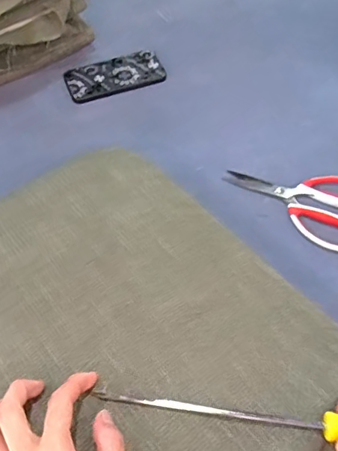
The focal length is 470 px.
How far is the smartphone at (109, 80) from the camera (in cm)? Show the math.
Edges: (67, 89), (161, 63)
Physical size parallel to the image plane ~ 16.6 cm
Apparent size = sqrt((161 - 67)**2 + (89 - 63)**2) = 98 px
Depth = focal length * physical size / apparent size = 470 * 16.6 / 98 = 79.6 cm
